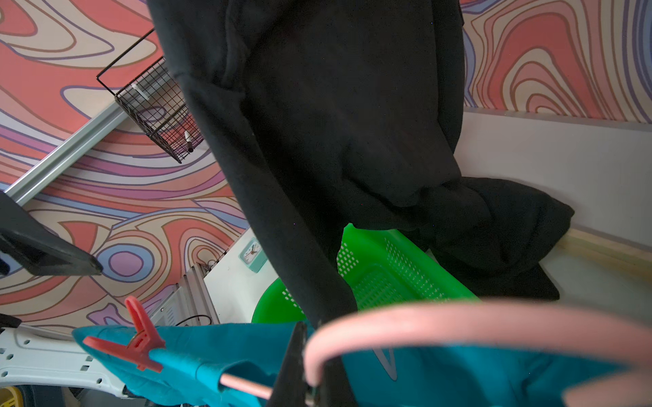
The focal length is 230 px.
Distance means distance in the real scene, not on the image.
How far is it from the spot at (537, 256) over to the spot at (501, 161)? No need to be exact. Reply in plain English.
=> The spot at (537, 256) and the spot at (501, 161) are 22 cm apart.
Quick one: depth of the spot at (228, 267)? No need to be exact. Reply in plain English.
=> The distance between the lens and the spot at (228, 267) is 60 cm.
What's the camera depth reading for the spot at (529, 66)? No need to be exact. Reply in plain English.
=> The distance from the camera to the spot at (529, 66) is 43 cm.
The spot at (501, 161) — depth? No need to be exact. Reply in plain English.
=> The distance between the lens and the spot at (501, 161) is 43 cm.
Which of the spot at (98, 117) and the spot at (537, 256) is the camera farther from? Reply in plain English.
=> Depth comparison of the spot at (98, 117) and the spot at (537, 256): the farther is the spot at (98, 117).
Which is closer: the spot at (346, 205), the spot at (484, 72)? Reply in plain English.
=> Between the spot at (346, 205) and the spot at (484, 72), the one that comes first in depth is the spot at (346, 205).
